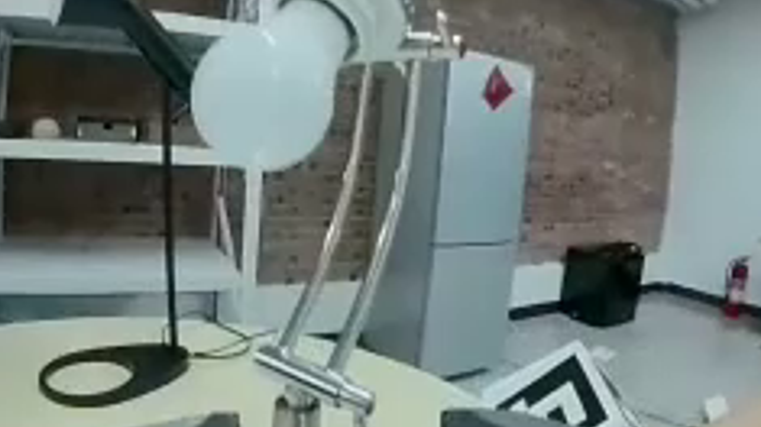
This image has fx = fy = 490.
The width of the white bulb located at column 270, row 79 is 4 centimeters.
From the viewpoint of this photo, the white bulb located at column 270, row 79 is 15 centimeters away.
